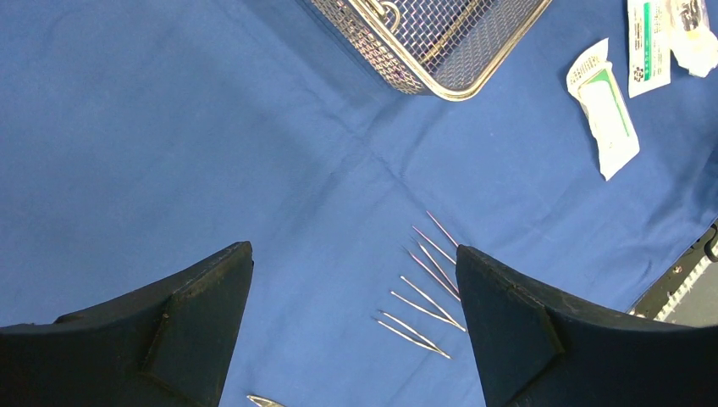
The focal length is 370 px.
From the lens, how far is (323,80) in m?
0.27

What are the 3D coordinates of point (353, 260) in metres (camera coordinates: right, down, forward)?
(-0.004, 0.045, 0.303)

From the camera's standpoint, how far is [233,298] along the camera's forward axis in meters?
0.13

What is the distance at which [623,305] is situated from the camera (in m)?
0.42

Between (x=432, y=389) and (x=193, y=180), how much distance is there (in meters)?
0.30

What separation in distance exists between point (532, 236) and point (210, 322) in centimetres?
33.1

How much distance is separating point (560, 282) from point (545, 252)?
45 mm

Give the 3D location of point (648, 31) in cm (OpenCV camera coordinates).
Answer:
(27.8, -16.6, 34.6)

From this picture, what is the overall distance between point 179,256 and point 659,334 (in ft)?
0.89

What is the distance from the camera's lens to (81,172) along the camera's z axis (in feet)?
0.75

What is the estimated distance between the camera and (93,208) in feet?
0.78

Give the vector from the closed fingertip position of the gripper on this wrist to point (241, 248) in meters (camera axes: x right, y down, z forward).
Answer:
(-0.042, -0.002, -0.012)

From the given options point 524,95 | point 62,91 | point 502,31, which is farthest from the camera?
point 524,95

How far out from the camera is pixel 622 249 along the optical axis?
0.41m

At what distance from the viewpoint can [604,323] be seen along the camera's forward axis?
2.61 inches

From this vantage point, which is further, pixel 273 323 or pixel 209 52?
pixel 273 323

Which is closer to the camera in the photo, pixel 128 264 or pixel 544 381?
pixel 544 381

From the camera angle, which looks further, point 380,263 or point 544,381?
point 380,263

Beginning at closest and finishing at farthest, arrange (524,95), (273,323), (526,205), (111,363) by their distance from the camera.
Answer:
(111,363)
(273,323)
(524,95)
(526,205)

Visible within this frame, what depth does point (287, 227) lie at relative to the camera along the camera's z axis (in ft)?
0.92

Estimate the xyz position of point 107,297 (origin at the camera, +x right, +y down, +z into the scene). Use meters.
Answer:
(-0.174, 0.063, 0.250)

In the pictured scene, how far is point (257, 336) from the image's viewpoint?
0.29 metres

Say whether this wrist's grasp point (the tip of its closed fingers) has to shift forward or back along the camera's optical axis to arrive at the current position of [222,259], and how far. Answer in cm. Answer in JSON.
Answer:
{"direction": "back", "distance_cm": 2.8}

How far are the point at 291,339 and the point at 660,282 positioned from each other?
446 millimetres

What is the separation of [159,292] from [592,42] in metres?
0.40

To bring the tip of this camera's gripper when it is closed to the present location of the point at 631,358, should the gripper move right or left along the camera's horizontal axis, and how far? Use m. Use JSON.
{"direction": "right", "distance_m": 0.043}

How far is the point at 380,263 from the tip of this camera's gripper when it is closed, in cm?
16.6
